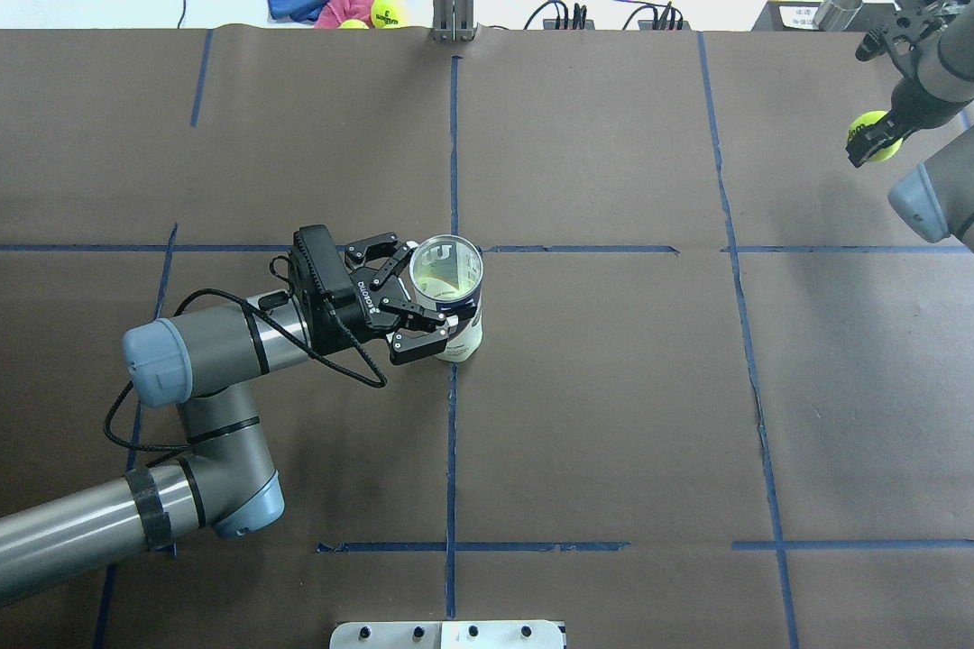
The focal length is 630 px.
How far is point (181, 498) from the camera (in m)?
0.609
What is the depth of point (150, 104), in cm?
98.1
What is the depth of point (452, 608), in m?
0.733
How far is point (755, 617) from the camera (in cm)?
73.2
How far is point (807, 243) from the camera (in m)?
0.903
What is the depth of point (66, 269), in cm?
88.6
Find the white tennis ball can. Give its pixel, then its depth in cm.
(447, 270), 74.0 cm
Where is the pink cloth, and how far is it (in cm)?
(335, 13), 115.9 cm
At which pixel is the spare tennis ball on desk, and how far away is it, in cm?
(385, 13), 112.1 cm
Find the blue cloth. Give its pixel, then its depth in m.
(305, 11), 1.171 m
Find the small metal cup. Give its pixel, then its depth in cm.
(830, 14), 107.8 cm
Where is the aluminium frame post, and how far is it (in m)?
(453, 20), 0.990 m
